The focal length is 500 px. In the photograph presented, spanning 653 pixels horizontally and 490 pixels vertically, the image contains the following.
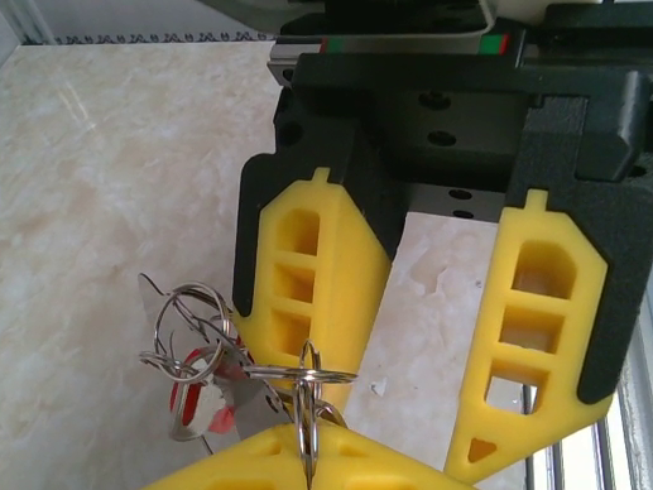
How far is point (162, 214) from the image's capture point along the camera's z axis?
1.632 feet

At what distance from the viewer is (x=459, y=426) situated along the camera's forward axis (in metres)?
0.100

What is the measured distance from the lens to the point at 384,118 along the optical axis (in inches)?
4.69

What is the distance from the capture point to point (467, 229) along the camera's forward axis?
445 mm

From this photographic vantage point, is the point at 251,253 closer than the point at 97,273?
Yes

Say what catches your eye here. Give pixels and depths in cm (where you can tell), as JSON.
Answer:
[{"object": "desk", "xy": [38, 244], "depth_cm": 49.1}, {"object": "small red tag", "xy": [182, 400]}, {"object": "keyring", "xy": [241, 366]}]

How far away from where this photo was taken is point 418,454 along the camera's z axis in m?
0.332

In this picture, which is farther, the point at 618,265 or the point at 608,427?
the point at 608,427

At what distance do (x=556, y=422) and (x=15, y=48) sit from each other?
2.960 ft

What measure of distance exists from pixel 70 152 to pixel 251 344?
1.820ft

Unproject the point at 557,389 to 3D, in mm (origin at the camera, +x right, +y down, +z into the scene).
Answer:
(44, 27, 94)

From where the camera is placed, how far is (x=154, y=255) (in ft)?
1.525

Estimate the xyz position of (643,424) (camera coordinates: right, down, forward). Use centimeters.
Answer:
(21.1, 12.0, 33.0)

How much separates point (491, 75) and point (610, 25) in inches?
0.89

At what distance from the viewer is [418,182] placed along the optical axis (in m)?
0.146

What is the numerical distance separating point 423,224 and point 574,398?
1.205 ft

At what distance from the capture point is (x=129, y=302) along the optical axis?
435 millimetres
